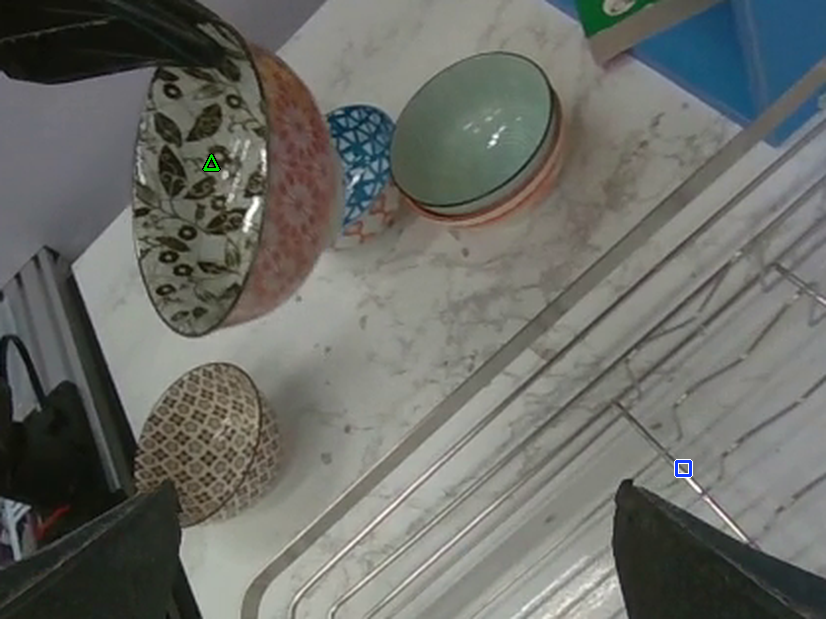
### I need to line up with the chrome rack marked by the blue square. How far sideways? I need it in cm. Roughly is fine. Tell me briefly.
Roughly 15 centimetres right.

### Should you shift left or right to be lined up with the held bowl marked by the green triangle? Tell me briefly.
Hmm, left.

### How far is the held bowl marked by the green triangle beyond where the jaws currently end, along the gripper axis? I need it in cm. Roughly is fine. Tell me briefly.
I'd say 20 centimetres.

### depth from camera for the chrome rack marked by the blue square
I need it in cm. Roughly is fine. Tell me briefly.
It's 41 centimetres away.

